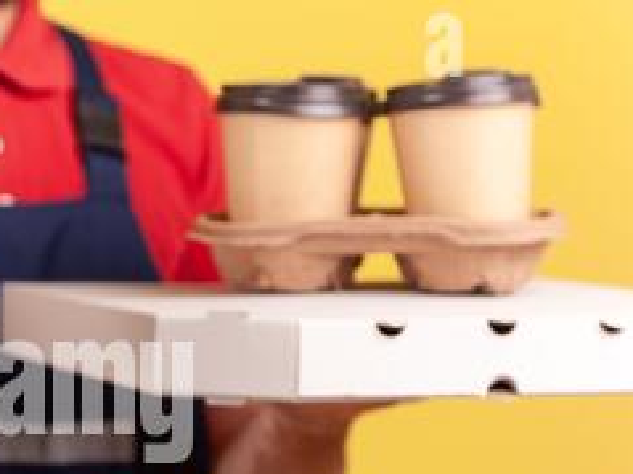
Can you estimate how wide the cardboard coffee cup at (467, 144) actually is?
about 0.09 m
